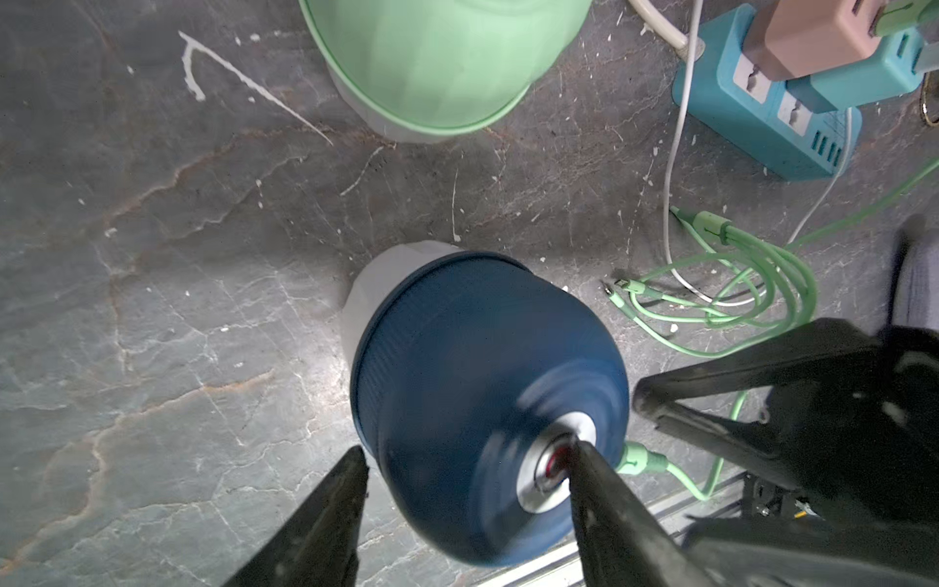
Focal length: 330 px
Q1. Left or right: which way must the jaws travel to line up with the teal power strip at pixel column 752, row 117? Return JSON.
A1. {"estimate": "right"}

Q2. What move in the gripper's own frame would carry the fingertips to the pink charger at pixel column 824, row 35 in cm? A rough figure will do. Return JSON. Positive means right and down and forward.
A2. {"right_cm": 19, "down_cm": -12, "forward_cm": 15}

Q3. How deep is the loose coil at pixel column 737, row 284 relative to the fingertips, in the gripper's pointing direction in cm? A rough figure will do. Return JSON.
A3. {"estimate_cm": 19}

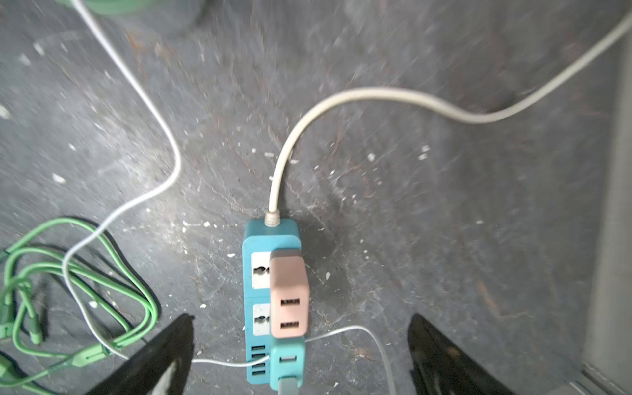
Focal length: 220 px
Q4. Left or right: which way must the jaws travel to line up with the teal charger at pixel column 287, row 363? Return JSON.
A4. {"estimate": "left"}

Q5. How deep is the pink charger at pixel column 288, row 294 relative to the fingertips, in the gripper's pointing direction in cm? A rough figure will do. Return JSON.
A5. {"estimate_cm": 4}

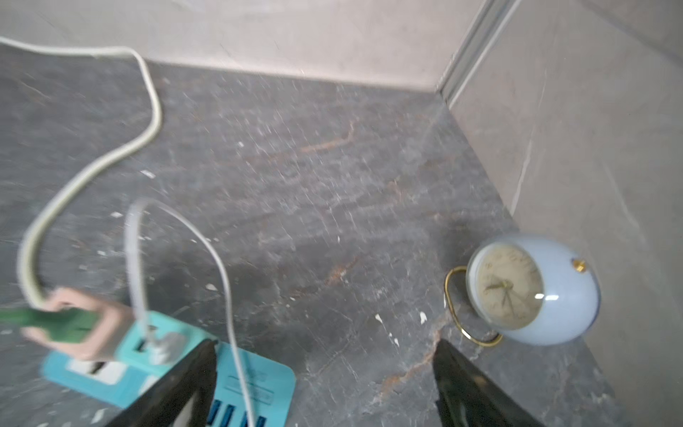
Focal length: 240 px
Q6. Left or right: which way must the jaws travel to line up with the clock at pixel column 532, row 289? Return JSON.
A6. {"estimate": "right"}

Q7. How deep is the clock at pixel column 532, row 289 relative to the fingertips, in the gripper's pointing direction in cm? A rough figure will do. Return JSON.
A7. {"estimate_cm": 9}

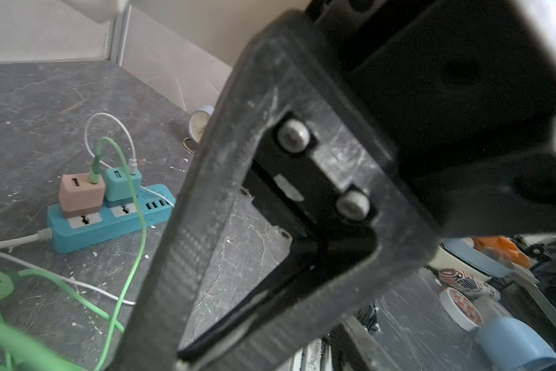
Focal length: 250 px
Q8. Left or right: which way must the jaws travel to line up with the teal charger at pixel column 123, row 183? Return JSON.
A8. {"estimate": "left"}

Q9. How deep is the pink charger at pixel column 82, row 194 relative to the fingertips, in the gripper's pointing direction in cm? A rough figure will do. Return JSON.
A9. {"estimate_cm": 19}

